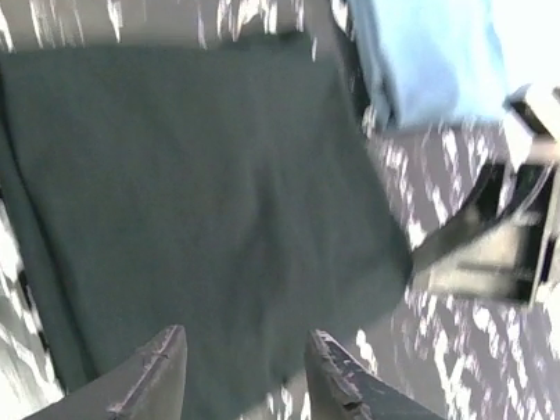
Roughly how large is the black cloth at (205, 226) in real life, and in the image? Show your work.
True size ≈ 21.6 cm
Endpoints: (149, 46), (261, 401)
Size in pixels = √((261 − 149)² + (401 − 46)²) = 372 px
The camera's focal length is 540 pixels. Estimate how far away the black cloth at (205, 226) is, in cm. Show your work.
Distance = focal length × true size ÷ size in pixels = 540 × 21.6 ÷ 372 = 31.4 cm
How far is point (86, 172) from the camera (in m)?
0.277
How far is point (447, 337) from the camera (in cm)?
53.2
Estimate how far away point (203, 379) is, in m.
0.305
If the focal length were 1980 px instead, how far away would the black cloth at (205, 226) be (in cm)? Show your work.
Distance = focal length × true size ÷ size in pixels = 1980 × 21.6 ÷ 372 = 115.0 cm
